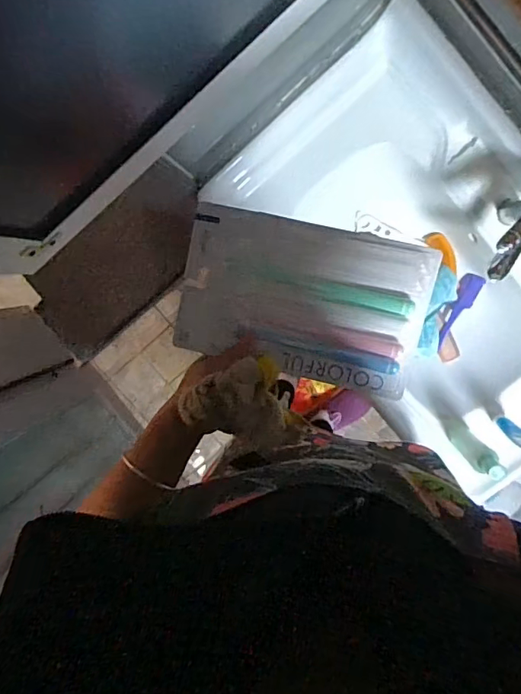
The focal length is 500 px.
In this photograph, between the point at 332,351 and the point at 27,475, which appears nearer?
the point at 332,351

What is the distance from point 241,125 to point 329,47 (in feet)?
0.615

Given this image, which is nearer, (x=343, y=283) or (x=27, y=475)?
(x=343, y=283)

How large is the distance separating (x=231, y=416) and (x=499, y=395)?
2.291ft

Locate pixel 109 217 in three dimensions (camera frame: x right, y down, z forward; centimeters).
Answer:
(-46.6, -40.0, 155.1)

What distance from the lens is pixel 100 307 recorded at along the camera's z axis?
5.406 ft

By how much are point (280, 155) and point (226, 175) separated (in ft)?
0.355

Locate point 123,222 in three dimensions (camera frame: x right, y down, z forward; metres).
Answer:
(-0.432, -0.391, 1.583)

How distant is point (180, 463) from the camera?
501 mm

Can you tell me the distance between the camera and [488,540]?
0.258 metres

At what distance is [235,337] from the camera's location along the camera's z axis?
50.3cm

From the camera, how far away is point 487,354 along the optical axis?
0.986 meters

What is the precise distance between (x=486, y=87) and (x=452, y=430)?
1.970 ft

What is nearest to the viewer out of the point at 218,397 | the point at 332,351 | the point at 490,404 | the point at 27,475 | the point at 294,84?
the point at 218,397

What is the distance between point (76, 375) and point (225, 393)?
123.9 cm

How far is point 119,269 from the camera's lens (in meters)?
1.627

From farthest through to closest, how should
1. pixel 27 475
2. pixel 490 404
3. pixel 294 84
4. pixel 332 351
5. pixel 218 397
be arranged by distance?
pixel 27 475 > pixel 490 404 > pixel 294 84 > pixel 332 351 > pixel 218 397

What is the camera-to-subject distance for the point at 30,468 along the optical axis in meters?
1.272

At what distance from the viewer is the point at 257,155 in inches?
35.34

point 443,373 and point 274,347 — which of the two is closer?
point 274,347

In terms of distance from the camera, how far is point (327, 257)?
19.22 inches

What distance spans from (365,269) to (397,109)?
1.785ft

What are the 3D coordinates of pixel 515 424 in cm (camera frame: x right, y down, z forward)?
(45.9, 14.1, 90.7)
